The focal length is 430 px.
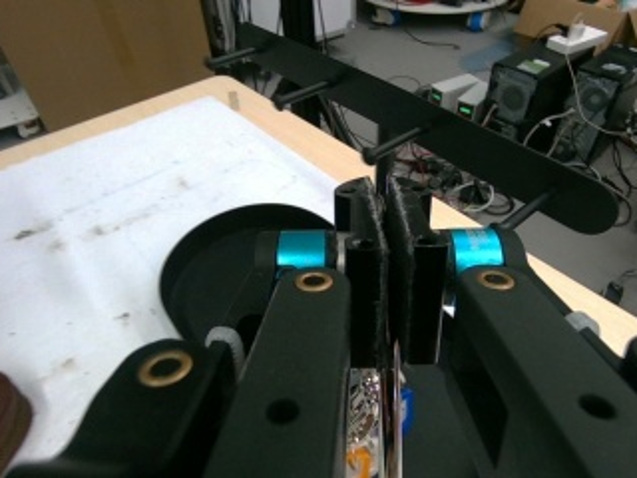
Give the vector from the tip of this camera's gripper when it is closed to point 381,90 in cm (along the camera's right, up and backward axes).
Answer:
(1.7, 8.4, -10.8)

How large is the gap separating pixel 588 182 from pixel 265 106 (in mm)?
538

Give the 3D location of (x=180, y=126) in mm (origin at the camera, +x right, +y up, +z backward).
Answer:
(-180, 147, -576)

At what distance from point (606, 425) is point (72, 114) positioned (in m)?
2.055

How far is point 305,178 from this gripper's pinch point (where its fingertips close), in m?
0.381

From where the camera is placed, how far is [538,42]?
1.445 metres

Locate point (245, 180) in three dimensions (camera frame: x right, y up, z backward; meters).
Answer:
(-0.080, 0.065, -0.487)

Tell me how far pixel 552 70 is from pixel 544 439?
5.041ft

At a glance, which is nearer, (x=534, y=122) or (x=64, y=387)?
(x=64, y=387)

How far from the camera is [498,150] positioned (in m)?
0.183

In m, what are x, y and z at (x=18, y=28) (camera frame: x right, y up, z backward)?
(-1.020, 0.717, -1.528)

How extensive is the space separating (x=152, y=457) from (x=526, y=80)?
1.509m

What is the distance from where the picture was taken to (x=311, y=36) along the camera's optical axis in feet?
4.442

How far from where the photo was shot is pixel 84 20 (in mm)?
1605

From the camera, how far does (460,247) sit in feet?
0.296

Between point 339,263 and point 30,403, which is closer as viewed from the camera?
point 339,263

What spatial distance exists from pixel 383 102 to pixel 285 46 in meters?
0.081

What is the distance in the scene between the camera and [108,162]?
1.722ft

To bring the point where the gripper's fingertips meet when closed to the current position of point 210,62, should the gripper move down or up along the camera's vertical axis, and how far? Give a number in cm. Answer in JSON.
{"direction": "up", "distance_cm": 11.1}

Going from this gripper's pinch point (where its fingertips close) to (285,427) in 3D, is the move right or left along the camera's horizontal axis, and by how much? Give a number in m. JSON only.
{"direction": "left", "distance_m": 0.019}

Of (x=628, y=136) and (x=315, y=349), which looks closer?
(x=315, y=349)

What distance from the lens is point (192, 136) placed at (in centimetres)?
55.9

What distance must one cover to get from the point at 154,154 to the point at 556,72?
1.298 metres

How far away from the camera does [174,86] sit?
1.906 m

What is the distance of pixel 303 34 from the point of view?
1.325m

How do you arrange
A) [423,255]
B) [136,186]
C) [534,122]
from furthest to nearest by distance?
1. [534,122]
2. [136,186]
3. [423,255]

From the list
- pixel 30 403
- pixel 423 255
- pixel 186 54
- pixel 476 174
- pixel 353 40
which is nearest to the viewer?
pixel 423 255
